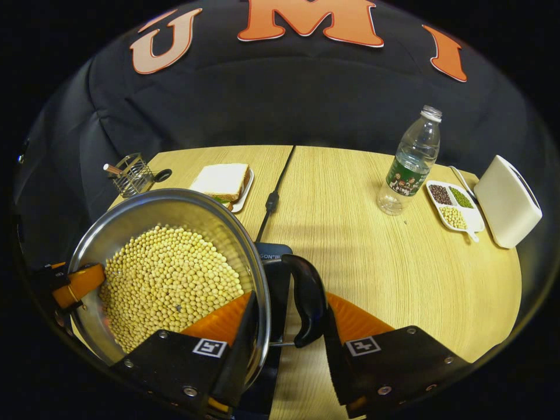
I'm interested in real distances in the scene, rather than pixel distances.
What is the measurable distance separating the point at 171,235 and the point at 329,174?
345 mm

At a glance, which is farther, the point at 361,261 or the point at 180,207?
the point at 361,261

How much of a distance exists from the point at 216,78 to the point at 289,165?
376mm

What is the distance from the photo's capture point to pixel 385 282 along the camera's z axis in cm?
22.7

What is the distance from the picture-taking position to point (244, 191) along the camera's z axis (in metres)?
0.368

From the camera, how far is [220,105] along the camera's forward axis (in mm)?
475

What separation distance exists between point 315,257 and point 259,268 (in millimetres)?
162

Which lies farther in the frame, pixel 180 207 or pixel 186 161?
pixel 186 161

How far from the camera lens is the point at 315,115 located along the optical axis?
46.7 cm

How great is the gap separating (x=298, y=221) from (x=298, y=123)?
1.185 ft

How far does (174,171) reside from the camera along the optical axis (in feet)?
1.532

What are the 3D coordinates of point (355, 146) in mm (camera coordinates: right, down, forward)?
(233, -227, 520)

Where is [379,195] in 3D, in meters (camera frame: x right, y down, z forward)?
(0.190, -0.033, 0.323)

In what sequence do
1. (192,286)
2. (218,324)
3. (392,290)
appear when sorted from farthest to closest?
(392,290)
(192,286)
(218,324)

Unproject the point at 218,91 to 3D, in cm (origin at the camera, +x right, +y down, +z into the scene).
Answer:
(-18.4, -40.1, 43.0)

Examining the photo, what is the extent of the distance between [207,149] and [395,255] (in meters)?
0.596

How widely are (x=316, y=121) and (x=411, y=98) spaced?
311 millimetres

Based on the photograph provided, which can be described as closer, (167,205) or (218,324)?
(218,324)

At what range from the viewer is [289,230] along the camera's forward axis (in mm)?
308

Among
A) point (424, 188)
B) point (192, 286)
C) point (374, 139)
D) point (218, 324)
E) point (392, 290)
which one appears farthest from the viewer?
point (374, 139)

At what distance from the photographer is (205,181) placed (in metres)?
0.354

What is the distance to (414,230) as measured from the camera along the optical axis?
280 mm

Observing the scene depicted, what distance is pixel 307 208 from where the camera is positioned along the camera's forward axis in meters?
0.340
